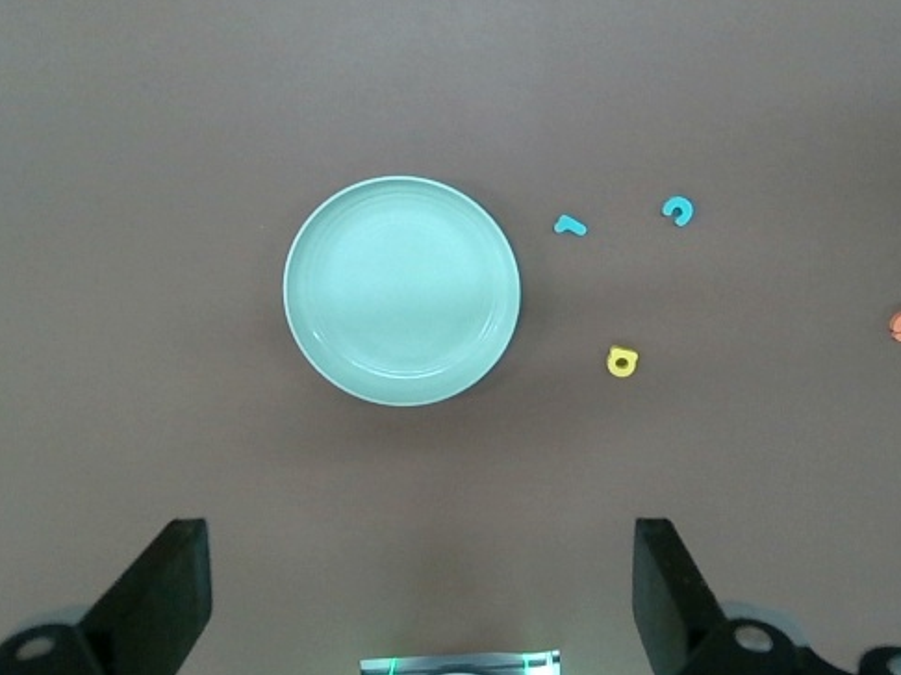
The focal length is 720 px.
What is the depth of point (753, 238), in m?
0.620
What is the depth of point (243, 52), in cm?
58.9
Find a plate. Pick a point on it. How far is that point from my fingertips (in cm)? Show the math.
Where the fingertips would meet: at (424, 534), depth ≈ 16.4 cm
Plate: at (399, 280), depth ≈ 62.2 cm
Forward = object depth - fingertip depth = 62.2 - 16.4 = 45.8 cm
Right of the fingertips ≈ -5.0 cm
Down from the fingertips ≈ -4.6 cm
Straight-line distance = sqrt(forward^2 + right^2 + down^2) = sqrt(45.8^2 + (-5.0)^2 + (-4.6)^2) = 46.3 cm
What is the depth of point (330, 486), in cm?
66.3
